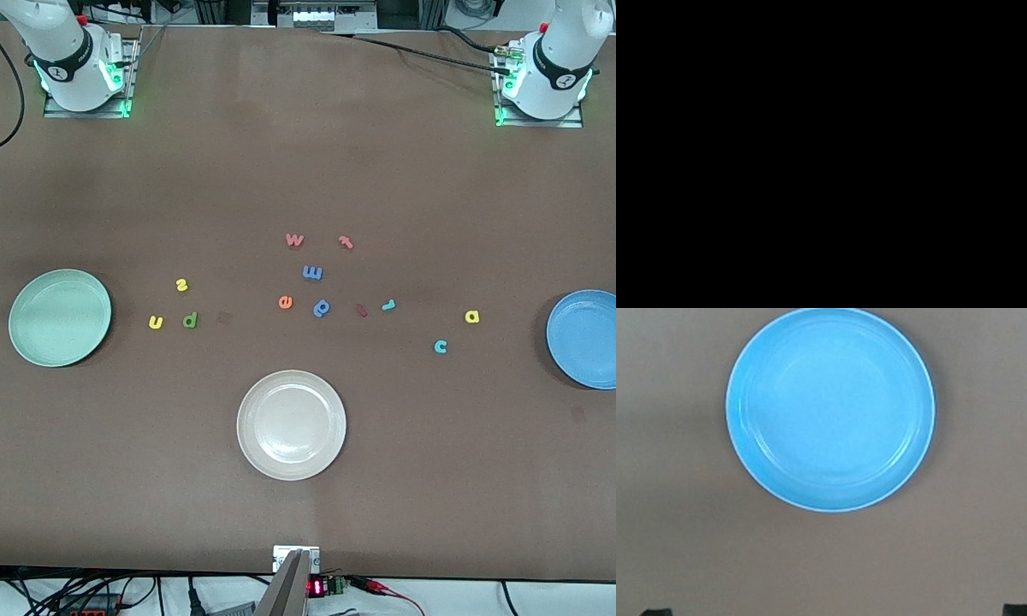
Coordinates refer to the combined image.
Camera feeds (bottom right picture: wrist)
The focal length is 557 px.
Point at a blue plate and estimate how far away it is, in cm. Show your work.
Location: (830, 408)
Edges: (725, 408), (936, 408)
Apparent span = 936 - 725 = 211 px
Actual span ≈ 19.9 cm
Distance from the camera = focal length · actual span / apparent span = 557 · 19.9 / 211 = 52.5 cm
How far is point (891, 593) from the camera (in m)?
0.574
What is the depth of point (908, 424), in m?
0.539
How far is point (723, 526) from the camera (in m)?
0.570
